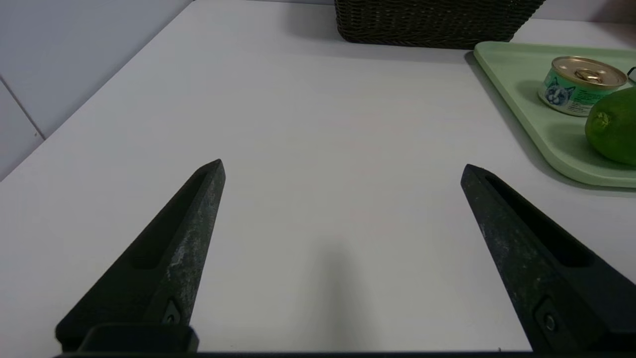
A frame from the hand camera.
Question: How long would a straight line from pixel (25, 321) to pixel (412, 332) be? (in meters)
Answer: My estimate is 0.198 metres.

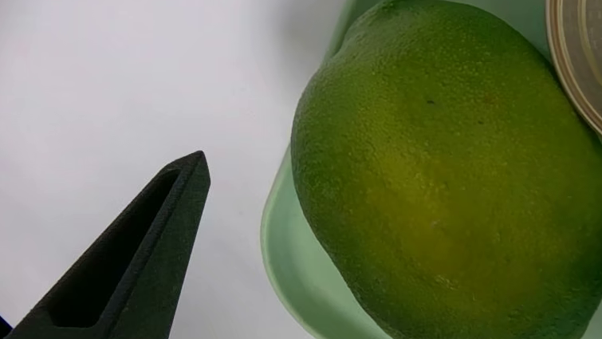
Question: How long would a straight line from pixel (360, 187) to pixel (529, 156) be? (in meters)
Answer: My estimate is 0.028 metres.

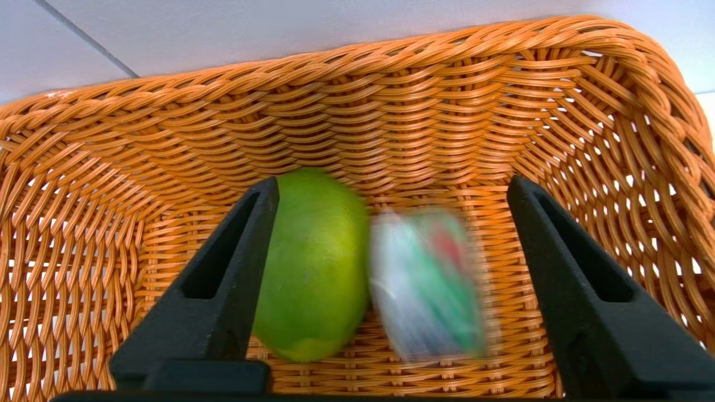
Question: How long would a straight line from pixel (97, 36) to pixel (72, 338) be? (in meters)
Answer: My estimate is 0.145 metres.

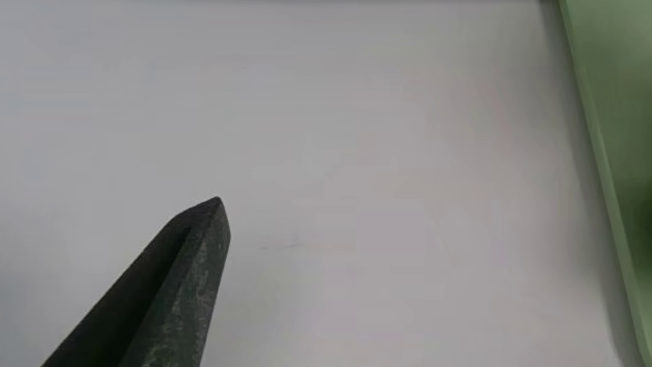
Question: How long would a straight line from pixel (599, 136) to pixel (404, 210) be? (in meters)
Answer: My estimate is 0.103 metres.

